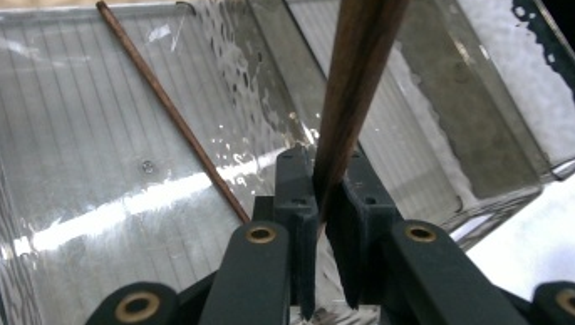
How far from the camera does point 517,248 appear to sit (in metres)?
0.36

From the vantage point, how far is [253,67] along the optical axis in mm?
236

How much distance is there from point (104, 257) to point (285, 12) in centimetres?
18.5

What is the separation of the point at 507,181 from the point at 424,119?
0.297ft

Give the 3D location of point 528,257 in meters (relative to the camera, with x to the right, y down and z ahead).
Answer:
(0.241, 0.094, 0.363)

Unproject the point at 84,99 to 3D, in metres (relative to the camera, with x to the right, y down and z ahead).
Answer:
(-0.131, -0.041, 0.233)

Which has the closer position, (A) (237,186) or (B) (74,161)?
(B) (74,161)

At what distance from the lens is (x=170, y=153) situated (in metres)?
0.24

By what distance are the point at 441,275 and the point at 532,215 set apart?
15.89 inches

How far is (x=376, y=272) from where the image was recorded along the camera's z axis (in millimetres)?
80

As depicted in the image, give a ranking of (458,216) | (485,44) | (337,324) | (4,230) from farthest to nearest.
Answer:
(485,44)
(458,216)
(337,324)
(4,230)

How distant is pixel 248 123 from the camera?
0.26m

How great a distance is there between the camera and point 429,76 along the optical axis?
1.087ft

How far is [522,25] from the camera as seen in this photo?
0.42 metres

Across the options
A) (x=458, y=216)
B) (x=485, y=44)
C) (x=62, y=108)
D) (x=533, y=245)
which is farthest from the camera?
(x=485, y=44)

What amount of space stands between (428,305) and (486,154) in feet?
0.97

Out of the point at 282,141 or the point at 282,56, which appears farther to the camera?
the point at 282,56

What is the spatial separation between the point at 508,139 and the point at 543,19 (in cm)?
21.0

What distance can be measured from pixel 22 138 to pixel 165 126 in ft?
0.27

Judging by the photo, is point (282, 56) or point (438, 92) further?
point (438, 92)

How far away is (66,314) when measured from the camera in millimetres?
194

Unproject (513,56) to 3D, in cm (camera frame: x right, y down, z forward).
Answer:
(27.2, -12.8, 43.0)

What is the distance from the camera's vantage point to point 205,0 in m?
0.27
